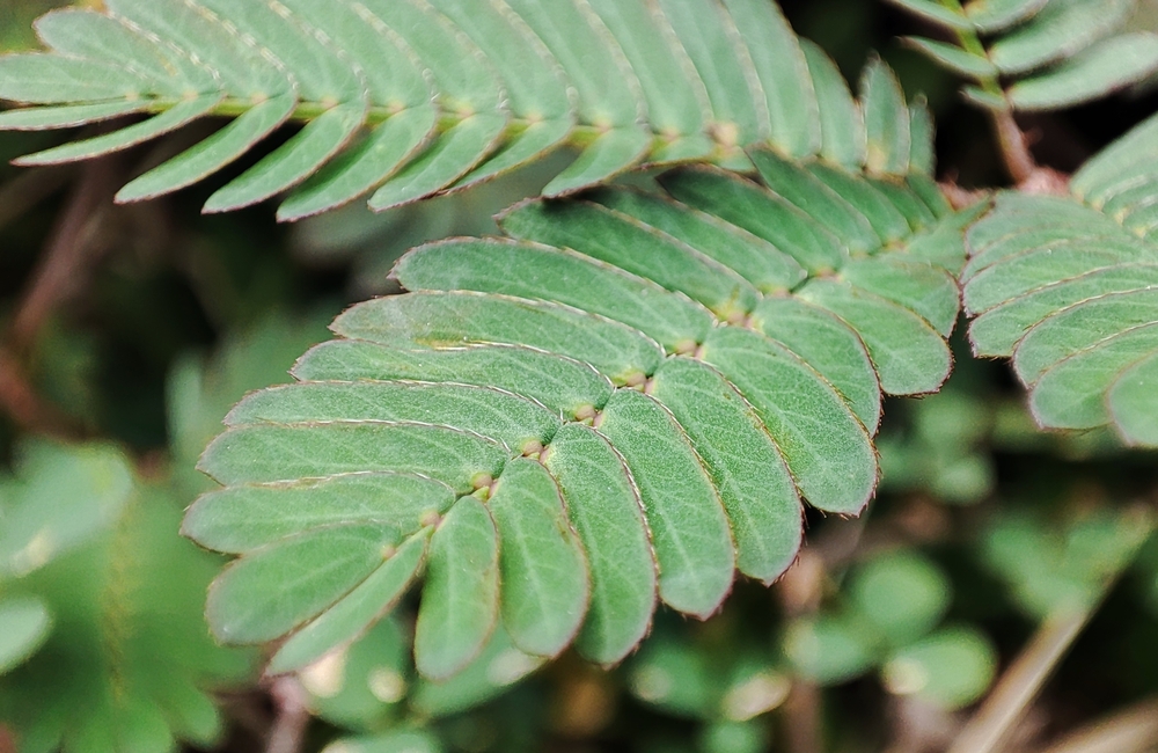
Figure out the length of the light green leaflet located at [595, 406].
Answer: ~3.7 centimetres
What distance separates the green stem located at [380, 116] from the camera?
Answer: ~6.9 centimetres
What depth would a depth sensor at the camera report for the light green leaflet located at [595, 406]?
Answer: ~6.0 centimetres
